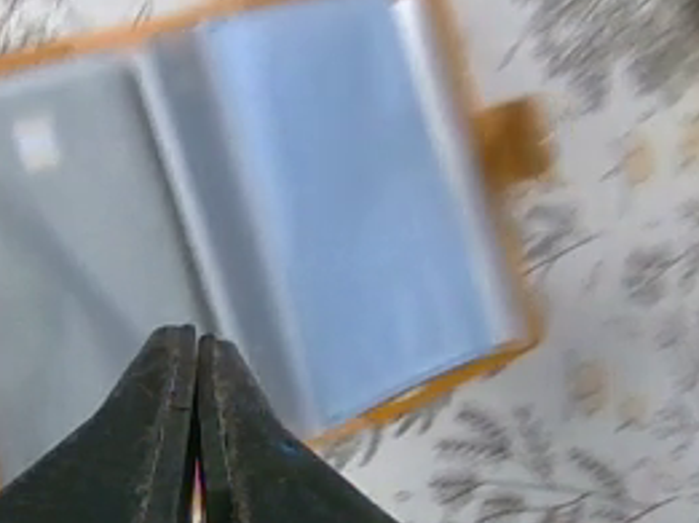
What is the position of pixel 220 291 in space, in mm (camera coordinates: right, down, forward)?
(-29, 7, 236)

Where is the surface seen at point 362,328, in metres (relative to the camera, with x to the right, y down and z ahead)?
(0.003, 0.015, 0.247)

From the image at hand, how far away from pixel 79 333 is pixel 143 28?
2.74 inches

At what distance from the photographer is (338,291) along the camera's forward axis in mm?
245

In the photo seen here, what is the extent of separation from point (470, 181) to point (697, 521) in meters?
0.13

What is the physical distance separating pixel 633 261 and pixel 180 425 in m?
0.23

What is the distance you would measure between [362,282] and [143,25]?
0.08 meters

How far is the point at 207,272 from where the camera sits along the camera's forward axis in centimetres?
23.5

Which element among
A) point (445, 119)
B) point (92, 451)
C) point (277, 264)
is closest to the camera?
point (92, 451)

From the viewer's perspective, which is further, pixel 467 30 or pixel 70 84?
pixel 467 30

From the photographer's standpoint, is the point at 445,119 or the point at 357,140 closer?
the point at 357,140

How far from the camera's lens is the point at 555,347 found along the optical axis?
0.975 feet

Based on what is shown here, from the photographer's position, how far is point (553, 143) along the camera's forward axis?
301 mm

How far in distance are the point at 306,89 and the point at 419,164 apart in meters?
0.04

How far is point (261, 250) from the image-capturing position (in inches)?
9.31

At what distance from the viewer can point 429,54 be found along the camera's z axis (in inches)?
10.69

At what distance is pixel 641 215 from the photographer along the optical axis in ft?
1.05

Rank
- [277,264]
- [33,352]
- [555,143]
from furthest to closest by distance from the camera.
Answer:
[555,143] > [277,264] > [33,352]

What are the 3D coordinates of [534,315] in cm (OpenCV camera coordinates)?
(4.9, 1.4, 29.4)

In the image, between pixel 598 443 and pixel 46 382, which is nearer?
pixel 46 382

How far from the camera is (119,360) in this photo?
223 mm

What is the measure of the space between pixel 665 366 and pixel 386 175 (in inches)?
4.68

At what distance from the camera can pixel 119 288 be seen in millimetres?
224
